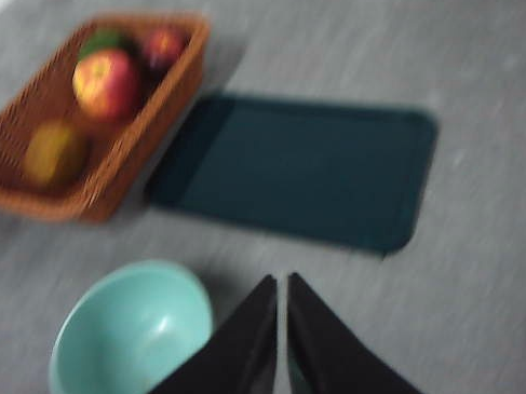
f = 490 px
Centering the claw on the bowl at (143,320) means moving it 4.4in left and 7.2in down.
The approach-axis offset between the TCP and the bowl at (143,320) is 8.8in.
